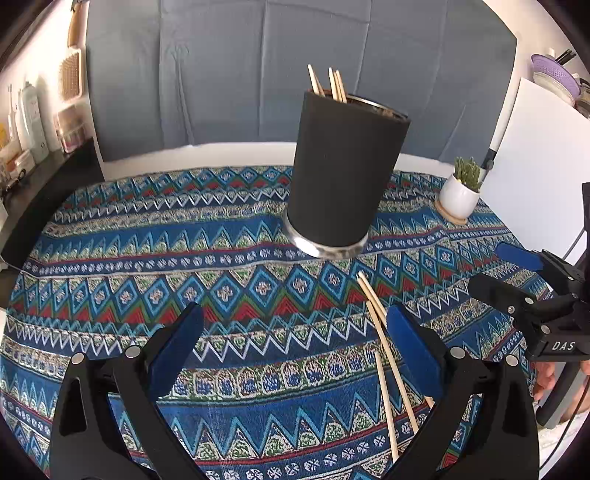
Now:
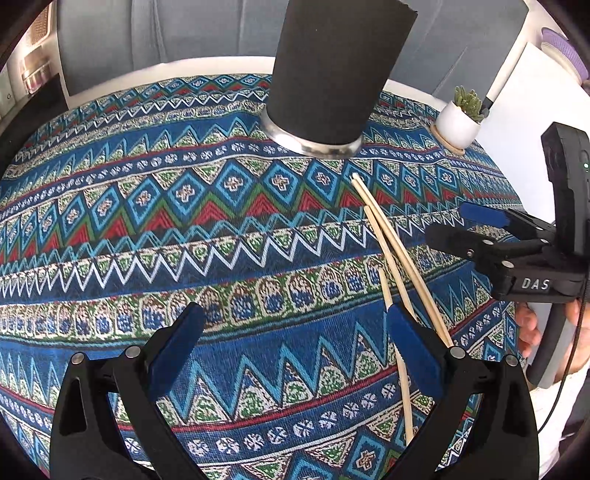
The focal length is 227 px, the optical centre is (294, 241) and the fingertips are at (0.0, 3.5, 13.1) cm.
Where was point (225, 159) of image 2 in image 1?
[255, 264]
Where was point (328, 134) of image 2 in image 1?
[338, 237]
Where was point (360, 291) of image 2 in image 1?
[359, 370]
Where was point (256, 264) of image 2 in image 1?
[281, 352]
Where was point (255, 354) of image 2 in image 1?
[279, 413]
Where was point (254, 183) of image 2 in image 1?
[279, 287]
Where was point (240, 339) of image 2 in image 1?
[269, 403]
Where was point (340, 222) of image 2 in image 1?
[346, 317]
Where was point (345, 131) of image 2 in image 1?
[353, 232]
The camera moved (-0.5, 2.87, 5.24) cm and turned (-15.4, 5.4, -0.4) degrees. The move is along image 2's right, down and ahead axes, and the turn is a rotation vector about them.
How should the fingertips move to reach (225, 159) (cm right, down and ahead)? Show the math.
Match in image 1: (255, 264)
Lens distortion: too large to triangulate
Depth by eye ~ 17.0 cm
Right of the camera ~ -5.6 cm
Down from the camera ~ -6.6 cm
From the fingertips = (right, down, depth) - fingertips = (-5.6, -6.6, 17.0) - (0.0, 3.5, 13.1) = (-5.6, -10.1, 3.9) cm
Is that point where the fingertips would close? no
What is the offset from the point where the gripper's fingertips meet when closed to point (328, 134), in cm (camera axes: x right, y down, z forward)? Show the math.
Match in image 1: (338, 237)
Lens distortion: too large to triangulate
Depth by eye ~ 18.6 cm
Right of the camera ~ 3.1 cm
Down from the camera ~ -9.5 cm
From the fingertips = (right, down, depth) - fingertips = (3.1, -9.5, 18.6) - (0.0, 3.5, 13.1) = (3.1, -13.0, 5.5) cm
Is that point where the fingertips would close? no
